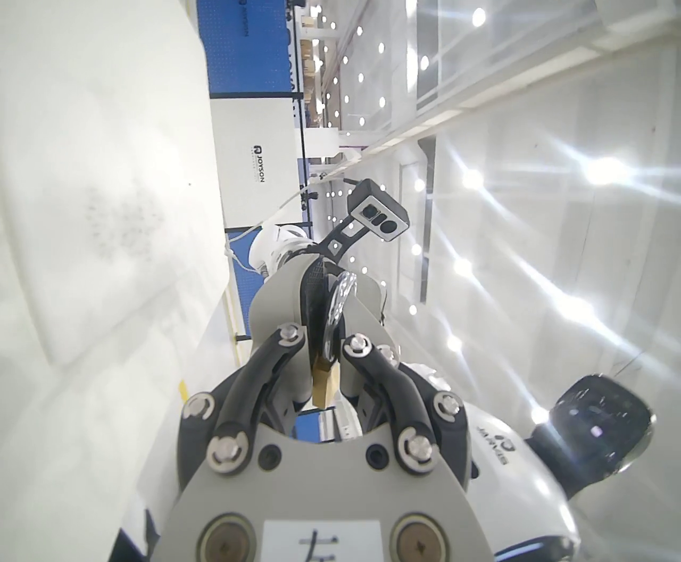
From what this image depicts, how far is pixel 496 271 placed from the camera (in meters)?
4.236

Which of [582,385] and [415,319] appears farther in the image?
[415,319]

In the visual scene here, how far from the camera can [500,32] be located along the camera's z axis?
3.119 m

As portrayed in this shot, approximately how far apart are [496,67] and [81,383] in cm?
501.1

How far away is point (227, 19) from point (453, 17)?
3.564 metres

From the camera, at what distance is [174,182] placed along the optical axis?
0.371m

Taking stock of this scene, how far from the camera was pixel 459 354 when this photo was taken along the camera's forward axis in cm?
518.5

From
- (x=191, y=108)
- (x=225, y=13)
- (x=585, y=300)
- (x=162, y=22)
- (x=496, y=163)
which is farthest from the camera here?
(x=496, y=163)

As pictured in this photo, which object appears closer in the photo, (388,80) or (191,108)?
(191,108)

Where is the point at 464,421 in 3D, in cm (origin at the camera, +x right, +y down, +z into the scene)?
(3.8, 4.0, 7.0)

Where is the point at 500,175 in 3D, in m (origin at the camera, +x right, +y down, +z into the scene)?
(2.699, -1.673, 3.911)

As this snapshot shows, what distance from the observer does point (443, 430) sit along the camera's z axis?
0.224ft

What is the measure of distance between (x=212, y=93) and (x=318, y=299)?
11.142ft

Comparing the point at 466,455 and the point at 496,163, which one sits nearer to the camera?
the point at 466,455

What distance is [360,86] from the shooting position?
237.92 inches

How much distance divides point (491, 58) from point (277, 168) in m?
3.447

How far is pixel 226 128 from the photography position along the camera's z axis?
2.710m

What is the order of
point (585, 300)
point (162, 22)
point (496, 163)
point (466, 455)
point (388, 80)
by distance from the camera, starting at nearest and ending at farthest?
1. point (466, 455)
2. point (162, 22)
3. point (585, 300)
4. point (496, 163)
5. point (388, 80)

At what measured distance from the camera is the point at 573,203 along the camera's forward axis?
10.328 feet

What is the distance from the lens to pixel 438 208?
5103 millimetres

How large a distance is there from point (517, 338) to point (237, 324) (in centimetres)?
441.8

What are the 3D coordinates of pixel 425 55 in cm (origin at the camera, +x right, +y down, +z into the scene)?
(168.5, -402.9, 428.6)

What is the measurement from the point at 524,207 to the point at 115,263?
4782mm
